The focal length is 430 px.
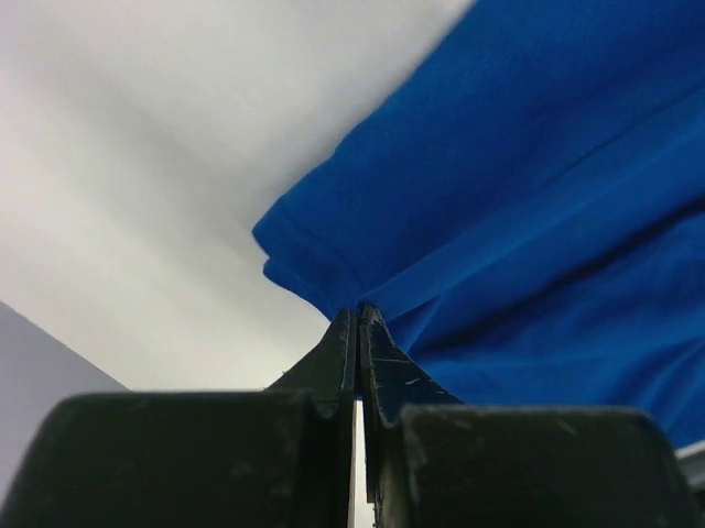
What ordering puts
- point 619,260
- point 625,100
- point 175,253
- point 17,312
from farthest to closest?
point 17,312, point 175,253, point 619,260, point 625,100

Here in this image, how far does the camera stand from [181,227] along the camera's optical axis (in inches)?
8.02

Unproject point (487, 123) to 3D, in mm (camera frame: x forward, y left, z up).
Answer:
(159, -50, 52)

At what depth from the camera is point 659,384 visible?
0.199 metres

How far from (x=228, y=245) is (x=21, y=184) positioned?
0.341 feet

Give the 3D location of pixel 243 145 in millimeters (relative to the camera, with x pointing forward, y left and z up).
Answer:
(179, 46, 50)

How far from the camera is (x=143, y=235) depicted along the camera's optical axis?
0.209 metres

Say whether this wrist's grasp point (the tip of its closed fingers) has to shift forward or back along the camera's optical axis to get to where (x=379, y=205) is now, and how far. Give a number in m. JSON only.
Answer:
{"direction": "forward", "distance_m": 0.029}

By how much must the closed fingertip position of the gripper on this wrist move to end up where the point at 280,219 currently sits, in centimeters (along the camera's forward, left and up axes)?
(3.7, 3.3, 3.9)

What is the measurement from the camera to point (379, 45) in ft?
0.503

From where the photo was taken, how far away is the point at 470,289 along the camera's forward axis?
18.9 cm

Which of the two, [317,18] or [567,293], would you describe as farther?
[567,293]

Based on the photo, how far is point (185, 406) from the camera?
0.110 feet

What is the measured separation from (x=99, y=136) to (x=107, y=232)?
0.049 metres

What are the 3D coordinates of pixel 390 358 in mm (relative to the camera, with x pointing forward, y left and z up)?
(98, -8, -21)

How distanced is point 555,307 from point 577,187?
2.16 inches

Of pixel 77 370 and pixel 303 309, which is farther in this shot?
pixel 77 370

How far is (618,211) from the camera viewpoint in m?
0.164

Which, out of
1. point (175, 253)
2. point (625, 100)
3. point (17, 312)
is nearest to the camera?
point (625, 100)

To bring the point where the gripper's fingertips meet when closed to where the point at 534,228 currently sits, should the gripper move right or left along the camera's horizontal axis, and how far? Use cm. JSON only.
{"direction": "right", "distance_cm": 7.0}

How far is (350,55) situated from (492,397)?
0.173 meters

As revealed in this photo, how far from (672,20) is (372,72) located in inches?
3.84

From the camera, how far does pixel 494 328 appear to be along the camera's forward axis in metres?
0.197

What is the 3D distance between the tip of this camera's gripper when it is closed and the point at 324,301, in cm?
5.0

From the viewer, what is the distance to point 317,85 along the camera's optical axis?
16.3 cm

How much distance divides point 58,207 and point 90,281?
0.042 m

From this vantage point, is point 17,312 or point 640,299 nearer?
point 640,299
